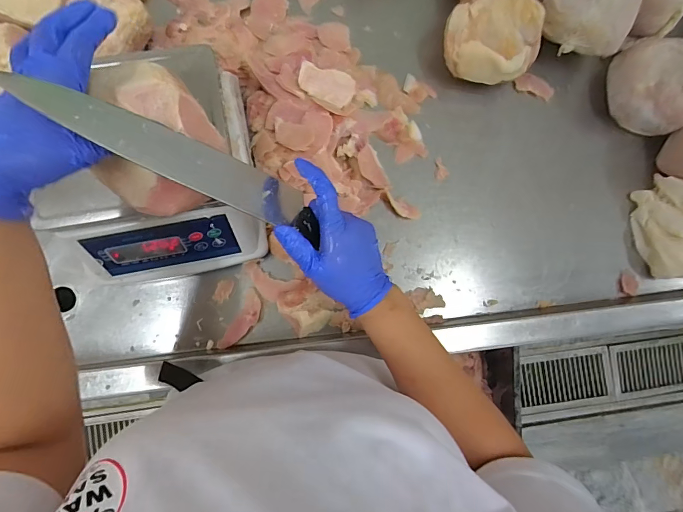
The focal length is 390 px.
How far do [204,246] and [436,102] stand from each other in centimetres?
40.3

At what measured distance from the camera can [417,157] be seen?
22.54 inches

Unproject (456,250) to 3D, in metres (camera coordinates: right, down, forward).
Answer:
(0.169, -0.008, 0.570)

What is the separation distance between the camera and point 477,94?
23.40 inches

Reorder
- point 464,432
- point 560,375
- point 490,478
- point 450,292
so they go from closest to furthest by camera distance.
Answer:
point 490,478
point 464,432
point 450,292
point 560,375

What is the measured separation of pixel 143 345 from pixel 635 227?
740mm

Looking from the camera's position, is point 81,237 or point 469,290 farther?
point 469,290

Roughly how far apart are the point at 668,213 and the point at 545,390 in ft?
3.616

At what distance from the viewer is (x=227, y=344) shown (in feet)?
1.725

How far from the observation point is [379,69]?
0.583m

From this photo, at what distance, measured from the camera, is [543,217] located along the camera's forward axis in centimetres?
57.9

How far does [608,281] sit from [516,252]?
14.4 centimetres

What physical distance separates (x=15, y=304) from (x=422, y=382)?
34.5 cm

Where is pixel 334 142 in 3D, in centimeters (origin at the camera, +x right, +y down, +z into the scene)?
(-1.0, -15.9, 54.1)

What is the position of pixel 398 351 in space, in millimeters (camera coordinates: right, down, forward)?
(57, 96, 390)

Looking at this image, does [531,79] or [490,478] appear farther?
[531,79]

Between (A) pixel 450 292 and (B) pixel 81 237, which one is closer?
(B) pixel 81 237

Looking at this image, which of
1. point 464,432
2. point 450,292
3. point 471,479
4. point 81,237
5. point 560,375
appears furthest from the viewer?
point 560,375

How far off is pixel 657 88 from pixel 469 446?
0.553 metres

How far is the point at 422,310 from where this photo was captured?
550 millimetres

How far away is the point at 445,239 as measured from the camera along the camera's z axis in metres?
0.570

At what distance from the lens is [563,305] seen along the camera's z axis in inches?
21.83

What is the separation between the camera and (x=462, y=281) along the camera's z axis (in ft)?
1.840
